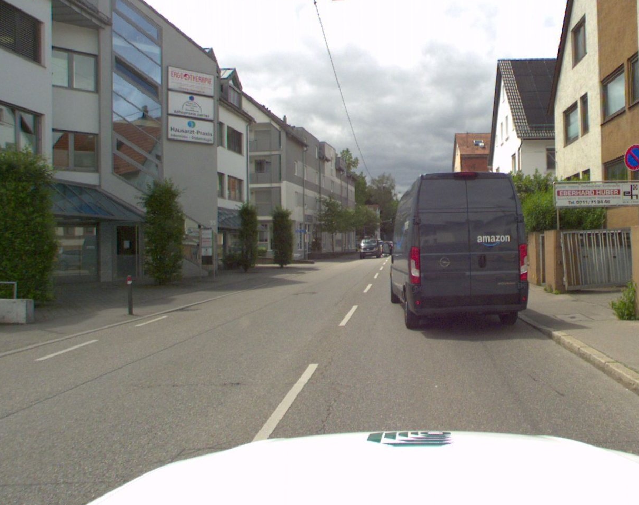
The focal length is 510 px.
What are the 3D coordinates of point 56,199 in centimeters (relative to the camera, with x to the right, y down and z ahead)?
(-654, -136, 1431)

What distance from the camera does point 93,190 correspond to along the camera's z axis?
72.2 feet

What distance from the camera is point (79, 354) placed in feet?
27.8

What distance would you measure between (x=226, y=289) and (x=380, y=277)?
21.0ft

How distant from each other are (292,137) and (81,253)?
27.7m

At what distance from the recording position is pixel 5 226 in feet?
44.5

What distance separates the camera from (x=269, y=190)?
158 feet

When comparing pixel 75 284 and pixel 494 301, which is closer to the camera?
pixel 494 301

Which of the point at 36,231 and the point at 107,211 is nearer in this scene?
the point at 36,231

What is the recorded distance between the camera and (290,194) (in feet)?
155

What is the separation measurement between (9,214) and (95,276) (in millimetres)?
9314

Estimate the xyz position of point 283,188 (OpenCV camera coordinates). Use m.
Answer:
(-2.81, -5.62, 46.30)

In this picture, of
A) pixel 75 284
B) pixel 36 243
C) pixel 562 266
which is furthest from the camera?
pixel 75 284

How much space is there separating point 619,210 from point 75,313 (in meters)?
15.5

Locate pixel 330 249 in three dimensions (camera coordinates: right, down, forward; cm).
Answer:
(183, -37, 6185)

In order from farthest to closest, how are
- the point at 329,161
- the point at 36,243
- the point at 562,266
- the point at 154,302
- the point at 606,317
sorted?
the point at 329,161 > the point at 154,302 > the point at 36,243 > the point at 562,266 > the point at 606,317

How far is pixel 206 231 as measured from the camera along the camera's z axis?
2225 cm

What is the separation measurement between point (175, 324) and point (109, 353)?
106 inches

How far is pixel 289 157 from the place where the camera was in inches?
1856

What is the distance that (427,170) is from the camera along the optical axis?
8227 millimetres

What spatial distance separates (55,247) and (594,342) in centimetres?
1289

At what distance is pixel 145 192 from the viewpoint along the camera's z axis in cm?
2293

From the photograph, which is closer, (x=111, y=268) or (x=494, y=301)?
(x=494, y=301)
